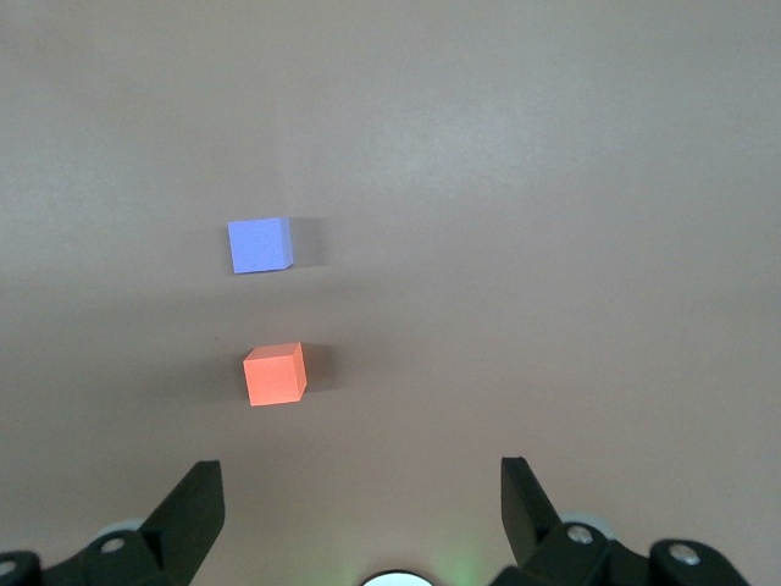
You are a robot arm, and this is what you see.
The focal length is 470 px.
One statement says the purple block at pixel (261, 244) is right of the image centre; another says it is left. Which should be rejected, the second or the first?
the first
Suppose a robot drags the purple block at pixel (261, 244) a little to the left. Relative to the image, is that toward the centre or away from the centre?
away from the centre
